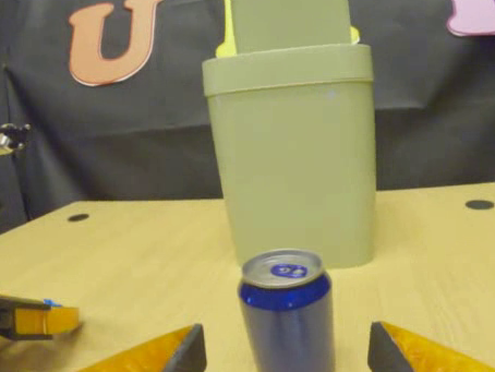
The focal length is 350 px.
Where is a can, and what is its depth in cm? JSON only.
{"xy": [285, 285], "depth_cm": 19.0}
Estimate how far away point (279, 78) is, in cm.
37.0
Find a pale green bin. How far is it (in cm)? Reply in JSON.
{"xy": [290, 97], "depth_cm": 37.6}
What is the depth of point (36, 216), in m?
0.915
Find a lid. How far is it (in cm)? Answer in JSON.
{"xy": [334, 61], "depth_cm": 36.1}
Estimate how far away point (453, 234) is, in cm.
48.7
